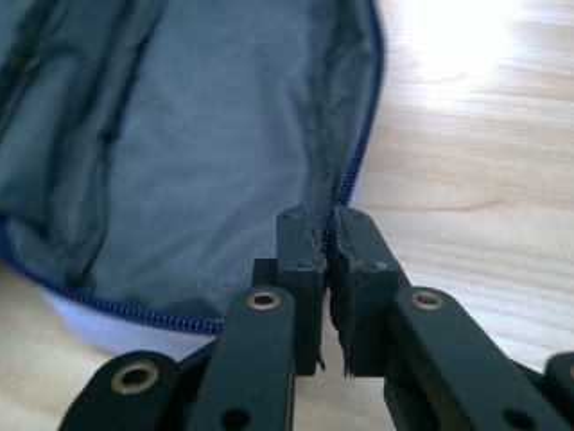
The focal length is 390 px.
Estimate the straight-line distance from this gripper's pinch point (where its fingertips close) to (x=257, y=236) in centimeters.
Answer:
3.8

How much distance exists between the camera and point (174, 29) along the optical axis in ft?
0.663

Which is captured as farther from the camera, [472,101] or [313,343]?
[472,101]

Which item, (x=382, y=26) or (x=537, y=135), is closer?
(x=537, y=135)

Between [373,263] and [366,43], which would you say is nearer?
[373,263]

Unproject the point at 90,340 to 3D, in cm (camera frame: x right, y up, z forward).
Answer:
(-6.2, -4.0, 12.4)

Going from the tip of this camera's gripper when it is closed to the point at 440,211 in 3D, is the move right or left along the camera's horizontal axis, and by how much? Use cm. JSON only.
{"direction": "right", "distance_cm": 4.8}

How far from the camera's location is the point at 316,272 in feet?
0.254

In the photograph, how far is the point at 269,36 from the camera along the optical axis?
190 millimetres

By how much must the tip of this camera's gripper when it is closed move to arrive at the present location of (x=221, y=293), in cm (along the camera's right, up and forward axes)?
(-3.1, -1.9, 1.7)

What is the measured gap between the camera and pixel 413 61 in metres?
0.181

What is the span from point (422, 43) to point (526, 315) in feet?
0.424

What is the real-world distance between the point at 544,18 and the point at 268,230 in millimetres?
169

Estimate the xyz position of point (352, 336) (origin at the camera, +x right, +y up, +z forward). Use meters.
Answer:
(0.013, -0.024, 0.077)

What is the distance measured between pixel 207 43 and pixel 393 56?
0.092 m

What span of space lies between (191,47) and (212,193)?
8.6 centimetres

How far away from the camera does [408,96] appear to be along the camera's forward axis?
0.173m

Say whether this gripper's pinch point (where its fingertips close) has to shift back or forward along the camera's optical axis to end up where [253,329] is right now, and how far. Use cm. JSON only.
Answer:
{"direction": "back", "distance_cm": 4.9}

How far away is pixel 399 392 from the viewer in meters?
0.070

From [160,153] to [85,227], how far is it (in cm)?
4.4

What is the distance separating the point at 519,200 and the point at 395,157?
4.9 centimetres

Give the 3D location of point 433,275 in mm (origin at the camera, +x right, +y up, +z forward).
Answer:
(52, -21, 137)

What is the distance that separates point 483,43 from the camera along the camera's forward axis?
18.2 centimetres

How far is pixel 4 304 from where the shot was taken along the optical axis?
14.7 cm

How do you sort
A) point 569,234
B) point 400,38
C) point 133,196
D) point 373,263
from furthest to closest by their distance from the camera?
point 400,38 > point 133,196 > point 569,234 > point 373,263

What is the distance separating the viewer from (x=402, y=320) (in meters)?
0.067

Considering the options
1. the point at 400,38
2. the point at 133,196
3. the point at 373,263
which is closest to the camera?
the point at 373,263
